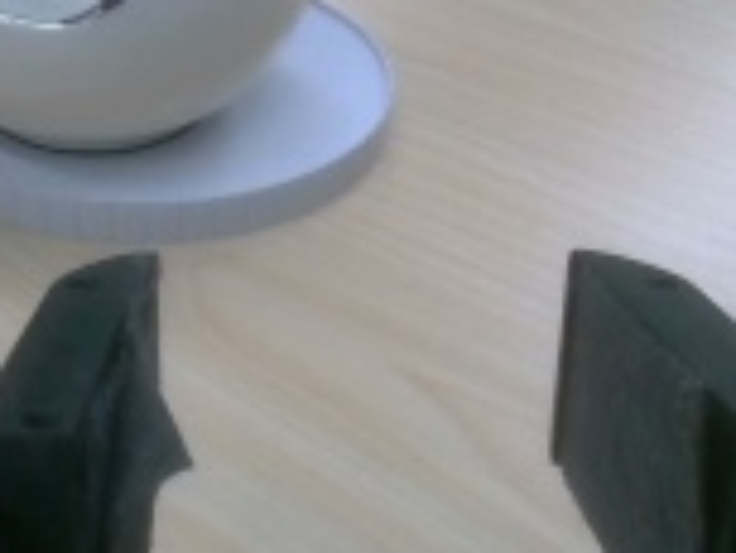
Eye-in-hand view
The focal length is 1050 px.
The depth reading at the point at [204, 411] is 254 millimetres.
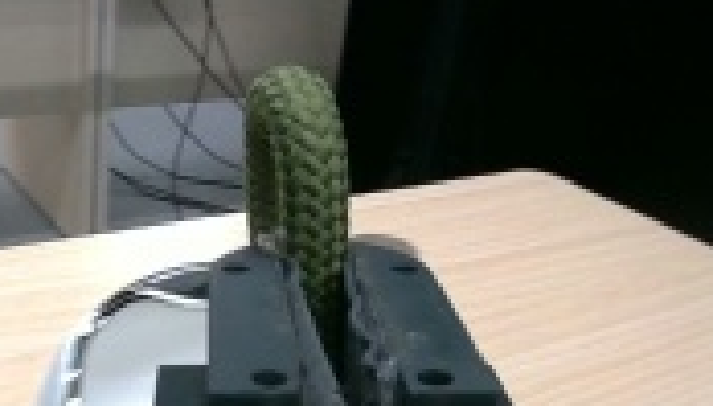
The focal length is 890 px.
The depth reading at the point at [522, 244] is 658 millimetres.
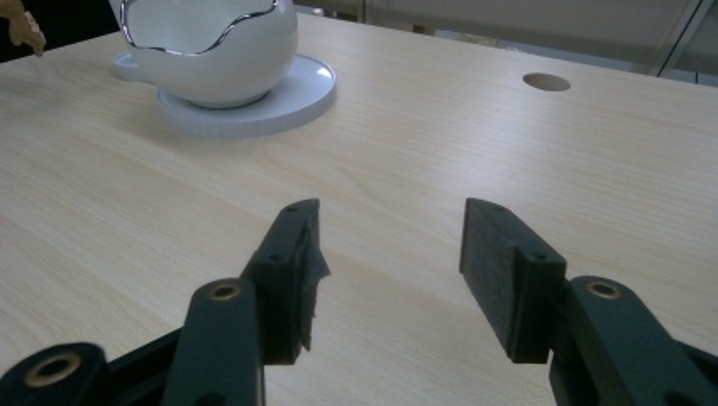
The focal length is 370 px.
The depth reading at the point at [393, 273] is 201 millimetres.
